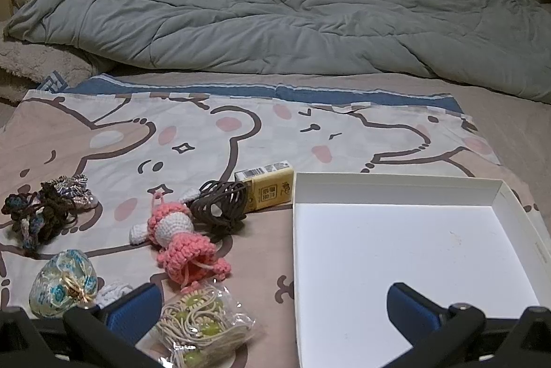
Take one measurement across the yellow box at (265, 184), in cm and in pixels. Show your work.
Physical size ≈ 5.3 cm
Opposite edges: (262, 167), (270, 206)
Apparent size = sqrt((270 - 262)^2 + (206 - 167)^2) = 40 px
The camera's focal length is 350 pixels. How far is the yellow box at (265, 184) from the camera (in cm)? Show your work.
Depth = focal length * physical size / apparent size = 350 * 5.3 / 40 = 46.4 cm
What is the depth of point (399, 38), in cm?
78.5
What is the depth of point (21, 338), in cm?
6.4
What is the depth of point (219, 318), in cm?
30.1
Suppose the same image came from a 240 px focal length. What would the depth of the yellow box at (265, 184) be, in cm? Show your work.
Depth = focal length * physical size / apparent size = 240 * 5.3 / 40 = 31.8 cm
